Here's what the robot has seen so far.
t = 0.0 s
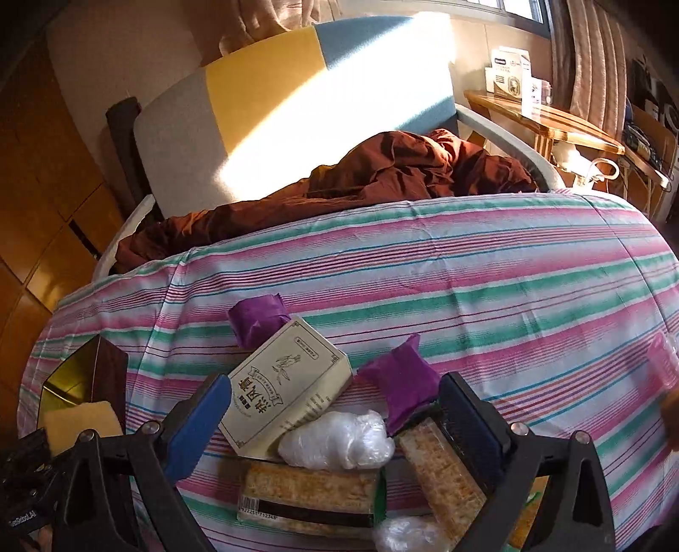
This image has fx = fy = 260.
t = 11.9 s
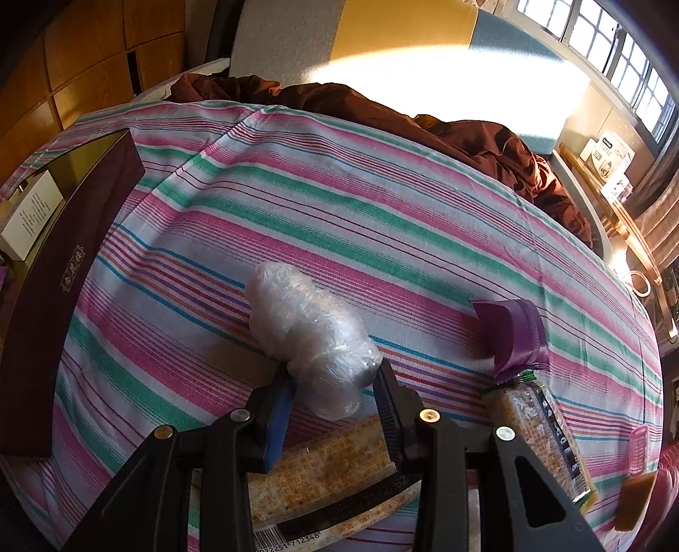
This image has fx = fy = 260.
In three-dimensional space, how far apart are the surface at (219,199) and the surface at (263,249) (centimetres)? 6.3 cm.
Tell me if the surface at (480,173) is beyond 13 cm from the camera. Yes.
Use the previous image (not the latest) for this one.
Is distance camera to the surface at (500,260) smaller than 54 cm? Yes.
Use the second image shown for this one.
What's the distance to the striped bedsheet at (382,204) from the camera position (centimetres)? 19.4 cm.
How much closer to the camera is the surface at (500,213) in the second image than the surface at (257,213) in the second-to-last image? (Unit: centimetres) 12.8 cm.
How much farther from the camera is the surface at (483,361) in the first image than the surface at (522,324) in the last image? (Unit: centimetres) 5.2 cm.
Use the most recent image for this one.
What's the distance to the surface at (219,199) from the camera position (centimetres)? 17.4 cm.
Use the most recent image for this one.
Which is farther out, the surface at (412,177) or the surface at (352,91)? The surface at (352,91).
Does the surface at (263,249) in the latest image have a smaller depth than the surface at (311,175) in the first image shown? Yes.
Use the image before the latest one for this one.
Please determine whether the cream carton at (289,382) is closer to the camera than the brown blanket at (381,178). Yes.
